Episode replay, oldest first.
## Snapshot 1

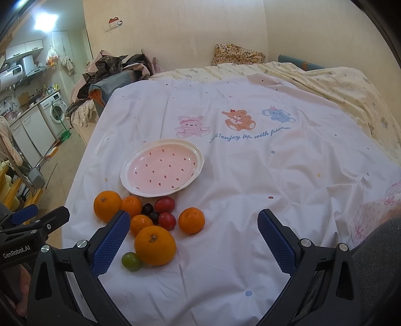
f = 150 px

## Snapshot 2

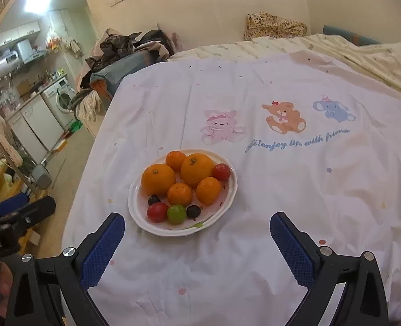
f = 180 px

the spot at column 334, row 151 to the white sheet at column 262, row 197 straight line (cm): 18.8
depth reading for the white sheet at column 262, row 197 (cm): 27.0
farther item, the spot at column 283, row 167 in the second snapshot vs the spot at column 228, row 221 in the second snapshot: spot at column 283, row 167 in the second snapshot
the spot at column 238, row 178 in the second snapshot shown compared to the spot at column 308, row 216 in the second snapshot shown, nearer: spot at column 308, row 216 in the second snapshot shown
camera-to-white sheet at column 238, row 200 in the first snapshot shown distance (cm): 27.4
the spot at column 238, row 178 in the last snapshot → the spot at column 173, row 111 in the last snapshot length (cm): 31.6
